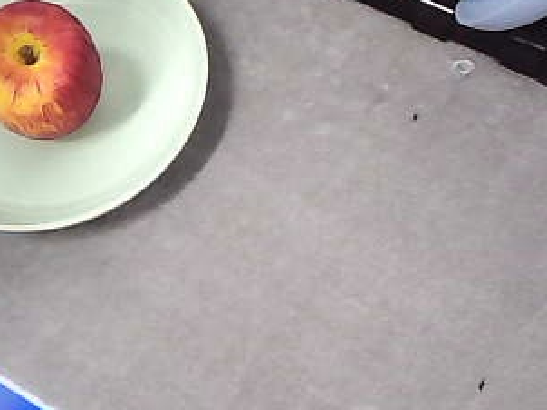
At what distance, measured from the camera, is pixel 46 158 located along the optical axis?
49.4 cm

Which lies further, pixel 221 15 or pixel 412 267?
pixel 221 15

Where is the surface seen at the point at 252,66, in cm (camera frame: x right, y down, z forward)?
(-1.3, -8.5, 51.8)

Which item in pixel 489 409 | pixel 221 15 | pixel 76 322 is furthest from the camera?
pixel 221 15

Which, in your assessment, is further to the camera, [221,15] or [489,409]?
[221,15]

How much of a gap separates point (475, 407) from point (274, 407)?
0.104 metres

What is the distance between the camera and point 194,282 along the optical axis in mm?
455

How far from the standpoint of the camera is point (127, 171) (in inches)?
19.00

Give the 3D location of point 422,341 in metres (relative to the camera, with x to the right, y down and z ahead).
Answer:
(0.080, 0.073, 0.431)

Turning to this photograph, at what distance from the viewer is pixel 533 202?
1.519ft

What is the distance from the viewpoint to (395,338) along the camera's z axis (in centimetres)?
43.3

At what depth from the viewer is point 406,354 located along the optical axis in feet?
1.405

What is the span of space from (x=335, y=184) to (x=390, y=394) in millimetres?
127

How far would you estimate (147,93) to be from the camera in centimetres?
51.1

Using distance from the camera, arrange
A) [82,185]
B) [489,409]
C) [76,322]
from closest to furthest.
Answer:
[489,409]
[76,322]
[82,185]

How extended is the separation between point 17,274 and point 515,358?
0.279m

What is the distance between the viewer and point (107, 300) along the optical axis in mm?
453

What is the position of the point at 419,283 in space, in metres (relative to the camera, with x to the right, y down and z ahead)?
(0.080, 0.043, 0.446)

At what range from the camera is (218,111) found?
505mm

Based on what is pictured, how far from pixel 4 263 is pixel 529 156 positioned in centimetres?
30.7

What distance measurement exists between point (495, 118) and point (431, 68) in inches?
1.99

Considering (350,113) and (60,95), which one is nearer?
(60,95)

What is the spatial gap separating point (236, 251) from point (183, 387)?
0.083 meters
